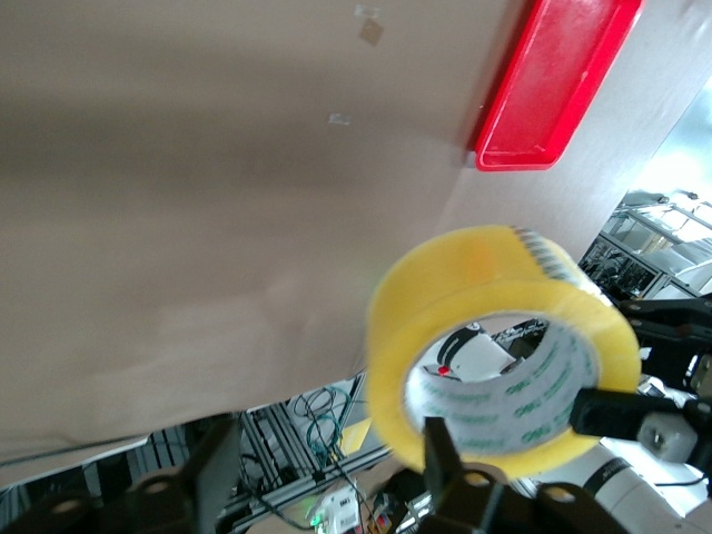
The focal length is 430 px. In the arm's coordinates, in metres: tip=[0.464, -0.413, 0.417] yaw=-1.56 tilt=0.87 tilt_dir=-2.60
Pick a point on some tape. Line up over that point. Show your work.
Tape: pixel (487, 273)
Spot straight below the gripper: (118, 68)
Error right in the image ≈ 0.115 m
Error up in the image ≈ -0.008 m
Image right, in the arm's axes = (cos(yaw), sin(yaw)) = (cos(-1.56), sin(-1.56)) = (0.011, -1.000)
Image up, in the arm's axes = (-sin(yaw), cos(yaw)) = (1.000, 0.011)
Move = error right * image right + error up * image up = 0.115 * (0.011, -1.000) + (-0.008) * (1.000, 0.011) = (-0.007, -0.115) m
Target = tip + move = (0.464, -0.413) + (-0.007, -0.115) = (0.457, -0.528) m
Length of the move = sqrt((-0.007)^2 + (-0.115)^2) = 0.115 m
Already lined up (within 0.02 m)? 0.115 >= 0.02, so no
